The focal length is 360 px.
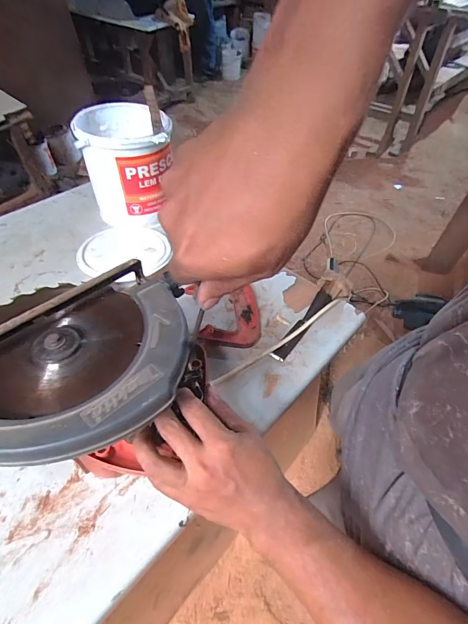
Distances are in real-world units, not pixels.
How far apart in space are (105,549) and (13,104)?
73.99 inches

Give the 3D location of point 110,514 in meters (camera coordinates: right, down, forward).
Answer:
(-0.142, 0.236, 0.416)

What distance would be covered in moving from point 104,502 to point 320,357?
367 mm

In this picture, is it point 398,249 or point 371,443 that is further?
point 398,249

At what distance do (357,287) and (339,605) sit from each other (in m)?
1.538

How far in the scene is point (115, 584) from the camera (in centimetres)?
37.3

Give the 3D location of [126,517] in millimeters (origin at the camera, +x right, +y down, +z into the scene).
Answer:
(-124, 239, 415)

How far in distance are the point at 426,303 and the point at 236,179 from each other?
1.558 meters

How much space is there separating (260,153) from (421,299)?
5.105 ft

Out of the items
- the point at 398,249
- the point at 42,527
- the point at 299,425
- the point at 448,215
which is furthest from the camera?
the point at 448,215

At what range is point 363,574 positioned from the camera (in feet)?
0.898

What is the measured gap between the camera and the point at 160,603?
0.778m

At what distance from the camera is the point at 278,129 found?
0.173m

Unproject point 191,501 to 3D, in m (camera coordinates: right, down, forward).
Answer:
(-0.038, 0.174, 0.324)

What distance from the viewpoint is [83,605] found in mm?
359

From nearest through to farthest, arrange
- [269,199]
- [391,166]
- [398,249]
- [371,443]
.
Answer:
1. [269,199]
2. [371,443]
3. [398,249]
4. [391,166]

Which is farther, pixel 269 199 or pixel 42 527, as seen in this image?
pixel 42 527

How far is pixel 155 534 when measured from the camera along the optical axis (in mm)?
407

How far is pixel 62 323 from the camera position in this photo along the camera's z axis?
13.73 inches

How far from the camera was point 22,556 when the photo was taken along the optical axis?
385 mm

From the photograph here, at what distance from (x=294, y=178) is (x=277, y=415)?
0.402m

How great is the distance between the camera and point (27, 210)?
0.815 metres
